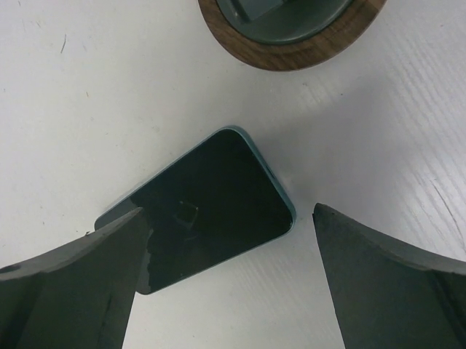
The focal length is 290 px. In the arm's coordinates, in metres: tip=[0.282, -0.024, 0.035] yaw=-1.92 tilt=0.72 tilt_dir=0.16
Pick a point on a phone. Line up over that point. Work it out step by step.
Phone: at (217, 203)
Where the gripper would land: (243, 200)
Offset right in the image ≈ -0.018 m
Offset up in the image ≈ -0.004 m
Image right, in the arm's axes = (cos(yaw), sin(yaw)) = (cos(-1.92), sin(-1.92)) = (-0.342, -0.940)
Image up, in the arm's axes = (-sin(yaw), cos(yaw)) = (0.940, -0.342)
Move = offset right * image right + offset up * image up = -0.018 * (-0.342, -0.940) + (-0.004) * (0.940, -0.342) = (0.002, 0.018) m
Target = tip + move = (0.282, -0.024) + (0.002, 0.018) = (0.284, -0.006) m
Distance to move = sqrt(0.002^2 + 0.018^2) = 0.018 m
Lined up already (within 0.02 m)? 0.018 < 0.02, so yes
